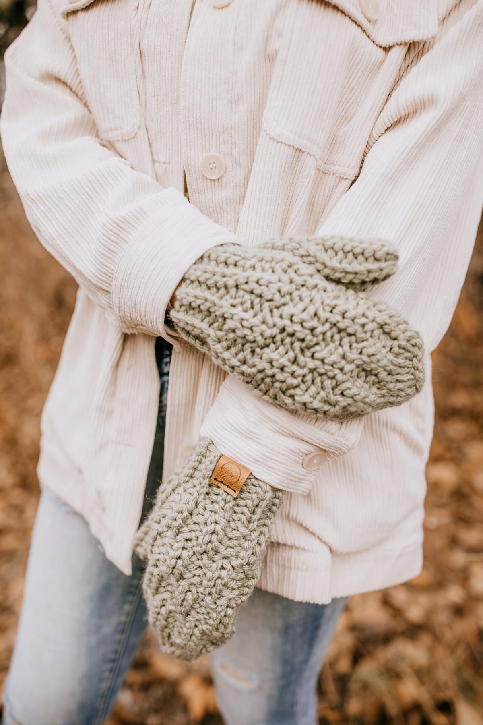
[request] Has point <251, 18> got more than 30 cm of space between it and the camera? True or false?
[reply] true
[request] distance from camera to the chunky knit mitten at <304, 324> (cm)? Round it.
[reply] 57 cm
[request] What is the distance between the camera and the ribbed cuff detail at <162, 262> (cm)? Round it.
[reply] 61 cm
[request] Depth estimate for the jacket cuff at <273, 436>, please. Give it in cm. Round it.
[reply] 61 cm
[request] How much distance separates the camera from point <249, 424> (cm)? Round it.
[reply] 62 cm
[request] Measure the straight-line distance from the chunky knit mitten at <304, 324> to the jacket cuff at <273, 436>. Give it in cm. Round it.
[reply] 10 cm
